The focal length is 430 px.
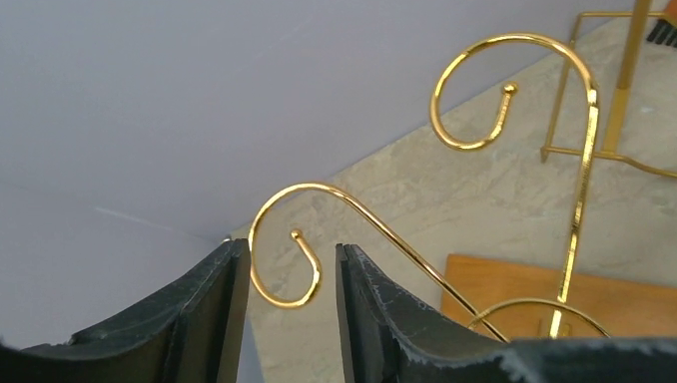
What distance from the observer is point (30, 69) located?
310 mm

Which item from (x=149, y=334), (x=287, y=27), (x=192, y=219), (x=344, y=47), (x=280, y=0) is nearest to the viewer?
(x=149, y=334)

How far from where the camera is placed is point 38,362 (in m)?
0.039

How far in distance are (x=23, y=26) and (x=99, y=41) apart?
48 mm

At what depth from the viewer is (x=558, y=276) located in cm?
42.4

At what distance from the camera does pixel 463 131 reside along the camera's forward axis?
1.719ft

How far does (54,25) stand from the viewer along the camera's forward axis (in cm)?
28.8

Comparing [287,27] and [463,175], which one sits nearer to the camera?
[287,27]

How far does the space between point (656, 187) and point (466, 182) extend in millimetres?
175

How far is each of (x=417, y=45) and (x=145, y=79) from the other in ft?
0.855

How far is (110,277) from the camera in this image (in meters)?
0.457

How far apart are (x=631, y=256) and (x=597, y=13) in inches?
9.64

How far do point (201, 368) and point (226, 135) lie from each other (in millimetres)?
391

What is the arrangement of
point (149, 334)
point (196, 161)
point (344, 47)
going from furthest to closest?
1. point (196, 161)
2. point (344, 47)
3. point (149, 334)

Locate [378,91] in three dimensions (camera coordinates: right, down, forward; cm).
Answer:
(4.4, -11.0, 47.2)

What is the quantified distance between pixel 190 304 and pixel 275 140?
41.4cm

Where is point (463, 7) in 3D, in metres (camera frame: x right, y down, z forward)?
(0.117, -0.173, 0.406)

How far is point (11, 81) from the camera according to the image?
1.024ft

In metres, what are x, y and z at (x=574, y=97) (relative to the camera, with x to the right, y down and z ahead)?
(0.256, -0.103, 0.478)

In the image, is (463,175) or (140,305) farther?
(463,175)

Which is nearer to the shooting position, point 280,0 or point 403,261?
point 280,0

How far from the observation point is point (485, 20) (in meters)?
0.429

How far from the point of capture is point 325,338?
0.532 meters
